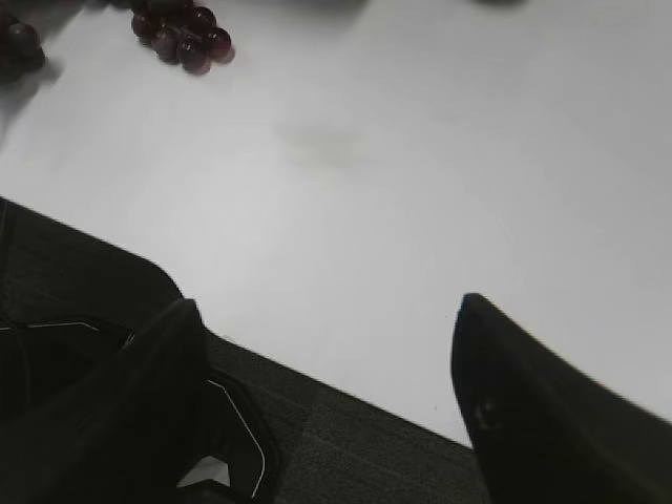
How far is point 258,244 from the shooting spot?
30.5 centimetres

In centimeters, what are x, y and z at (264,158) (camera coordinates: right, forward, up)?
(-4.6, 32.2, 4.7)

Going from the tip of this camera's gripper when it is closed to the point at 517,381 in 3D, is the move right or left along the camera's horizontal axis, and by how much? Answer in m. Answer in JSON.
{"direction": "right", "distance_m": 0.031}

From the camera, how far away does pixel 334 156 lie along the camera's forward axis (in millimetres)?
321

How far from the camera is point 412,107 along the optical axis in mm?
330

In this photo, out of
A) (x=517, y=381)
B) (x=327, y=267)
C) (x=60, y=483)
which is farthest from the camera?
(x=327, y=267)

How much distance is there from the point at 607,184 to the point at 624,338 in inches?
3.59

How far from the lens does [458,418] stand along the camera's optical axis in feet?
0.895

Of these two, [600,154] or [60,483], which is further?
[600,154]

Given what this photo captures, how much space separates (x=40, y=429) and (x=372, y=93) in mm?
294

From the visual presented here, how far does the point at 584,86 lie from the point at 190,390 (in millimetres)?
317

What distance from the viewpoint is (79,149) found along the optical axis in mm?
325

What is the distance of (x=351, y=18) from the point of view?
35.1 centimetres

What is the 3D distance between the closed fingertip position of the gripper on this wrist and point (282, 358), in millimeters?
172

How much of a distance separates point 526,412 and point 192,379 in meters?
0.068

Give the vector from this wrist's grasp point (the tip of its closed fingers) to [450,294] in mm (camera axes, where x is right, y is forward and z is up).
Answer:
(65, 172, -10)

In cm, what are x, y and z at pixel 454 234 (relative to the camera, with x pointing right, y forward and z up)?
(6.8, 30.4, -0.1)

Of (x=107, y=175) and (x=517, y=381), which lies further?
(x=107, y=175)

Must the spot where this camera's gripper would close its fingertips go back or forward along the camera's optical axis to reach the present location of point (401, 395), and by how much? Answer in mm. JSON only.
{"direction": "forward", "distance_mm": 156}

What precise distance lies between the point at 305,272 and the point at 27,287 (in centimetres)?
94.4

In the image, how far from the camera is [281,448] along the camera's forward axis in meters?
0.938

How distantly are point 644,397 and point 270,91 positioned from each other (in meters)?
0.279

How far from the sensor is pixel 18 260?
1.041 meters

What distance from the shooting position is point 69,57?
0.345m

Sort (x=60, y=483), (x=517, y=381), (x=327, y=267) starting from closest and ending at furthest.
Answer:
(x=60, y=483), (x=517, y=381), (x=327, y=267)

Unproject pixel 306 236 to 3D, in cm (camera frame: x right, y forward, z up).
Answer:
(-1.9, 30.6, -0.2)

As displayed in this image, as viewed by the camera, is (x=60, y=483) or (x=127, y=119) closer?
(x=60, y=483)
